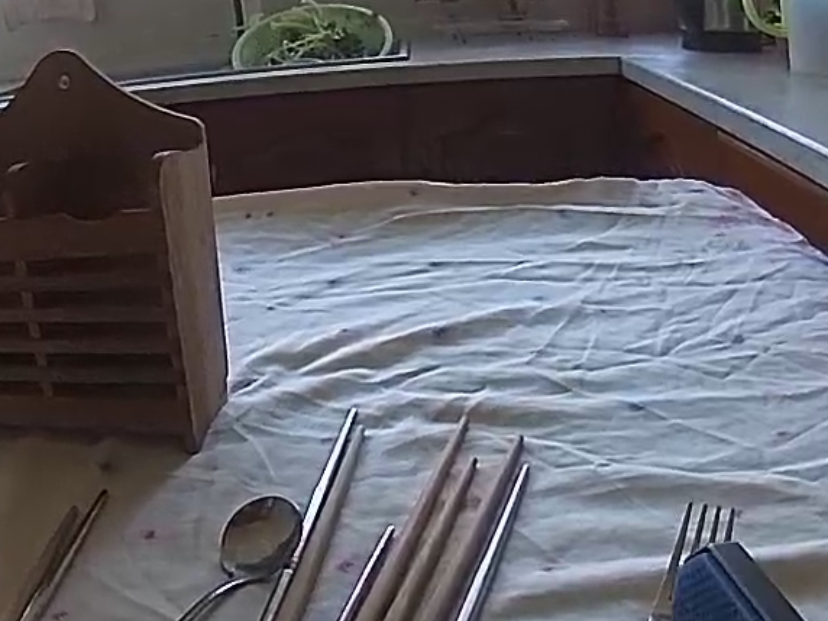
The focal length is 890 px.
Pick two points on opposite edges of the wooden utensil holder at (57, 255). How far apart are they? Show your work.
Physical size: about 18.7 cm
Edge pixels: (37, 66), (70, 430)
Apparent size = sqrt((70 - 37)^2 + (430 - 66)^2) = 365 px
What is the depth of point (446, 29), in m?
1.774
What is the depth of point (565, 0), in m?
1.694
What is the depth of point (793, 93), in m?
0.904
